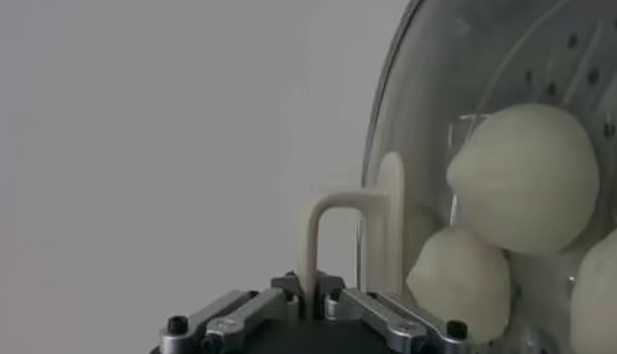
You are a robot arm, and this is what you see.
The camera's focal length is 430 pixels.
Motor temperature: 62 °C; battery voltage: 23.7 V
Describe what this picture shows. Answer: A gripper with metal linkages is at the pale handle of a clear, round-edged container holding whitish, bun-like items, against a plain grey background.
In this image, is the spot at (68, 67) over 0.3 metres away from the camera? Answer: Yes.
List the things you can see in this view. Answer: I can see a robot gripper, a pale curved handle, a clear container with small holes, several rounded whitish items, and a plain grey surface.
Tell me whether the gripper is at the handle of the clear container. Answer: Yes, the gripper is at the container's pale handle.
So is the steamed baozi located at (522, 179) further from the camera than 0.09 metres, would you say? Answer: Yes.
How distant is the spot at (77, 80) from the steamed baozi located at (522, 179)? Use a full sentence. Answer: distance from the steamed baozi located at (522, 179) to the spot at (77, 80) is roughly 0.495 metres
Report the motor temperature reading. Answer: The motor temperature is 62 °C.
